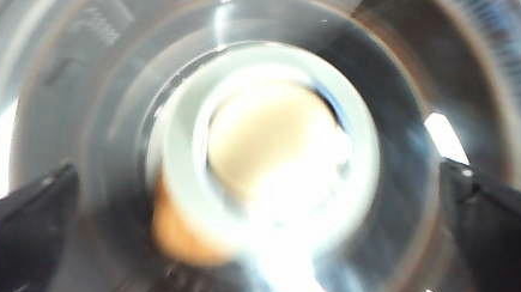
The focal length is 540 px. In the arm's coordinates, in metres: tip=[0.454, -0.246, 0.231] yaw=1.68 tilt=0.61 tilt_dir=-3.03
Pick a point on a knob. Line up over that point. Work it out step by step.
Knob: at (270, 151)
Spot straight below the gripper: (260, 182)
Gap right in the picture ≈ 0.003 m
Gap up in the picture ≈ 0.009 m
Picture right, in the arm's axes = (cos(yaw), sin(yaw)) = (cos(1.68), sin(1.68)) = (-0.109, 0.994)
Picture up, in the arm's axes = (-sin(yaw), cos(yaw)) = (-0.994, -0.109)
Move = gap right × picture right + gap up × picture up = 0.003 × (-0.109, 0.994) + 0.009 × (-0.994, -0.109) = (-0.009, 0.002) m
Goal = tip + move = (0.454, -0.246) + (-0.009, 0.002) = (0.445, -0.244) m
Length of the move = √((-0.009)² + 0.002²) = 0.009 m
Lined up before moving (within 0.02 m)? 0.009 < 0.02, so yes
